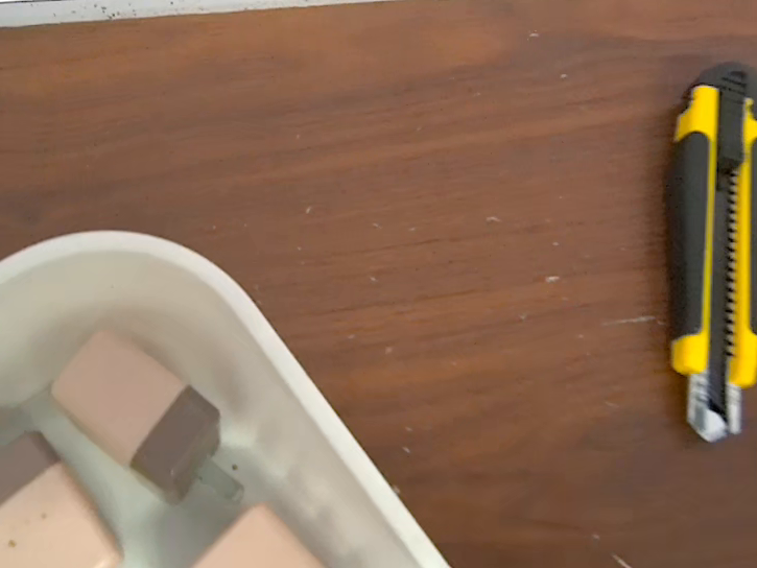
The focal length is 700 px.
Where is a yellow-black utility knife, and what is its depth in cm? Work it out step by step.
Location: (719, 175)
Endpoints: (704, 439), (726, 63)
Size in pixels = sqrt((726 - 704)^2 + (439 - 63)^2) = 377 px
Physical size: about 15.8 cm
Depth = focal length * physical size / size in pixels = 700 * 15.8 / 377 = 29.3 cm
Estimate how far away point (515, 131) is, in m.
0.311
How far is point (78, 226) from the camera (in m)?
0.267
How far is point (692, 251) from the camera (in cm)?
28.0
